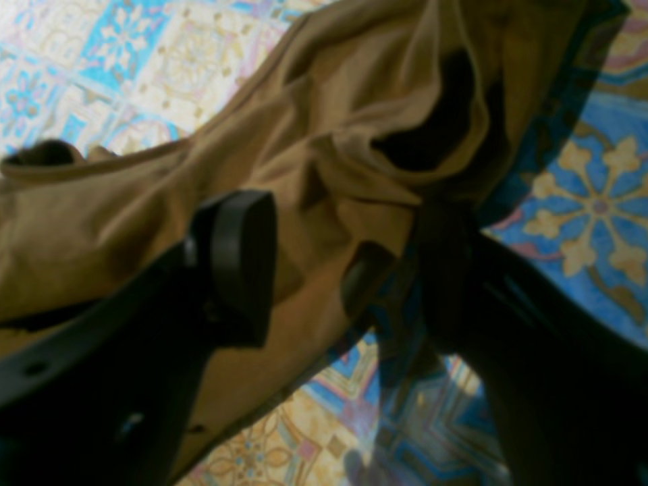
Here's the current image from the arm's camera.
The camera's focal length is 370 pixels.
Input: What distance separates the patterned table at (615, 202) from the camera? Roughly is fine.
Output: The patterned table at (615, 202) sits about 6 in away.
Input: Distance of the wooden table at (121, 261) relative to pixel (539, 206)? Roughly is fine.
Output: I don't see the wooden table anywhere in the frame.
